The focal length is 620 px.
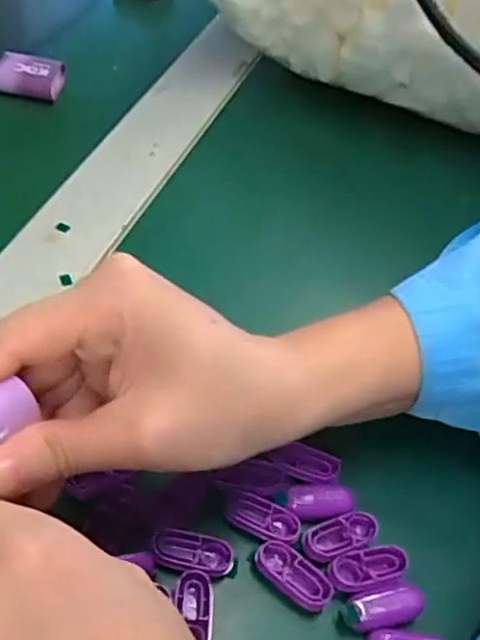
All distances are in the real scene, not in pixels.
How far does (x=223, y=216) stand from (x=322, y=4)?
134 mm

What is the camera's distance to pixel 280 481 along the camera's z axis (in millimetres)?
269

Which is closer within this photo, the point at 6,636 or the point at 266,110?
the point at 6,636

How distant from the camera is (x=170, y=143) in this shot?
441 millimetres

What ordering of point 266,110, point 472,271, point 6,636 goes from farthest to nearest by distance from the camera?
point 266,110 > point 472,271 > point 6,636

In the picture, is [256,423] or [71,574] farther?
[256,423]

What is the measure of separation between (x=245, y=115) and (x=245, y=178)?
46 millimetres

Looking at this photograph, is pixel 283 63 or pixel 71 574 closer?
pixel 71 574

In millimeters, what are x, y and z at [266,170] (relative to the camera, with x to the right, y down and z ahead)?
(14, -94, 452)

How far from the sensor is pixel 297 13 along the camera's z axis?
44.5cm

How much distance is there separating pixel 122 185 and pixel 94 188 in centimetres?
1.9

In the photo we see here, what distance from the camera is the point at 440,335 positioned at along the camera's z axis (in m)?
0.255

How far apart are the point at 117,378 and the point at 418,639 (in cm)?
15.5

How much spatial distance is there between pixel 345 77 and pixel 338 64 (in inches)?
0.47

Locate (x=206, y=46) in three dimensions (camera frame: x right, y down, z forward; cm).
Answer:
(-3.1, -19.8, 52.5)

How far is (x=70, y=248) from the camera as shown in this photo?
35.8 centimetres

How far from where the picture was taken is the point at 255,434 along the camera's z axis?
0.691 ft

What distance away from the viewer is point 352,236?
0.447m

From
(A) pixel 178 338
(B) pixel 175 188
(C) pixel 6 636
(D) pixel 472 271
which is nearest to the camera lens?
(C) pixel 6 636

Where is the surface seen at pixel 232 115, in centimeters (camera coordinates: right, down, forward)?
(-0.9, -13.2, 46.2)

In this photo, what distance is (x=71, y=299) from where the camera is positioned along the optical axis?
0.188 metres

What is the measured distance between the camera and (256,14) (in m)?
0.456

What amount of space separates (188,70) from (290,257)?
17.0 cm
